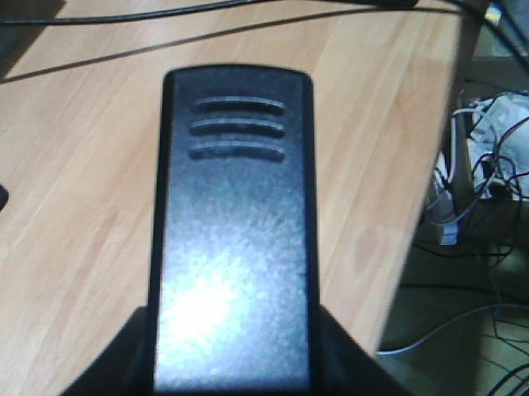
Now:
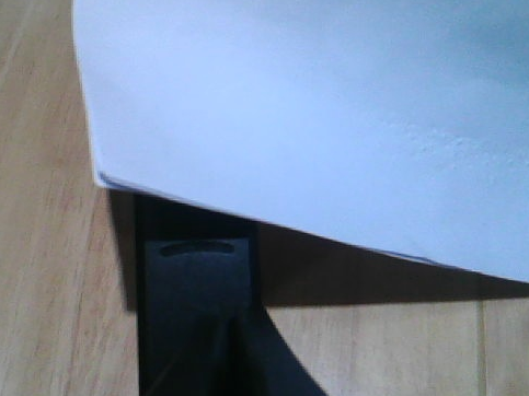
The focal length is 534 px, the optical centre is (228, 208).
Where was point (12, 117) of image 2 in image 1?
[24, 258]
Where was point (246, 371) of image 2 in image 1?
on the gripper
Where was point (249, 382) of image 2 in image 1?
on the gripper
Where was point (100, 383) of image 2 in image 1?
out of view
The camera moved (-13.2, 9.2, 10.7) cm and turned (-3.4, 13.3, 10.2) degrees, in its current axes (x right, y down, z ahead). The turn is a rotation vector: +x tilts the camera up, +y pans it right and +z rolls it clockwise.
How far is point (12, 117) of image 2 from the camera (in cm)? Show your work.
Match in image 1: (24, 258)
Lens distortion: small
With the camera's turn undone = (24, 258) rotated by (3.4, -13.3, -10.2) degrees = (-121, 282)
Disparity in y = 282 - 117 = 165 px
Pixels from centre = 282 - 208 = 74 px
Depth = (focal length · move down - pixels from centre · move ahead) / disparity = (534 · 9.2 - 74 · 10.7) / 165 = (4912.8 - 791.8) / 165 = 4121 / 165 = 25.0 cm
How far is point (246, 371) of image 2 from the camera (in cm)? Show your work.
Match in image 1: it moves with the camera, so can't triangulate
Depth by eye ≈ 9.0 cm
